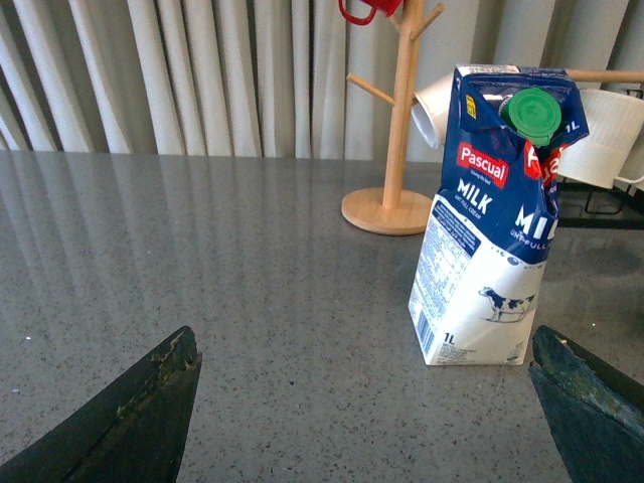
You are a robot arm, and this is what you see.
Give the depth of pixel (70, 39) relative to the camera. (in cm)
64.9 cm

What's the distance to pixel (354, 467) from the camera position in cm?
22.8 cm

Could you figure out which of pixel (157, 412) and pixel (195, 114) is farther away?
Pixel (195, 114)

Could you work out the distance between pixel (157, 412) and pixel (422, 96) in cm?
43.7 cm

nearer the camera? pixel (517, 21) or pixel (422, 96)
Pixel (422, 96)

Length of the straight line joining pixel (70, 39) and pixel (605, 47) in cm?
85.0 cm

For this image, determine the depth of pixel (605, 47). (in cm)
61.7 cm

